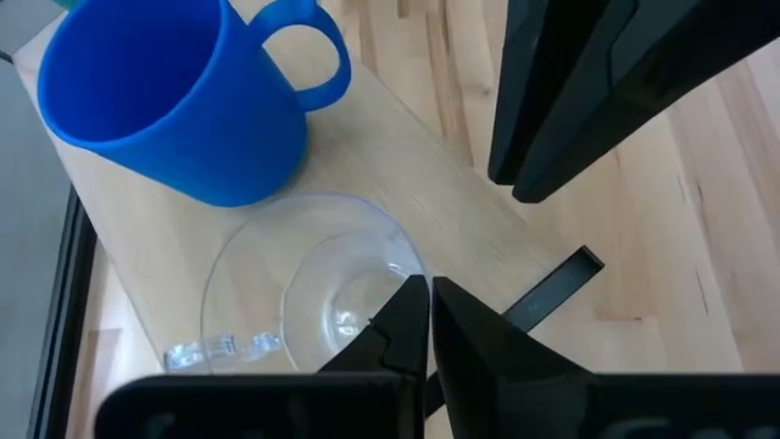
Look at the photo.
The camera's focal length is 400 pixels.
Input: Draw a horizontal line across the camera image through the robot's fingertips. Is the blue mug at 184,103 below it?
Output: No
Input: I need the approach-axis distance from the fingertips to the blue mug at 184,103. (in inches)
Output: 2.7
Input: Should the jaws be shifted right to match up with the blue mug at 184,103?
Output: No
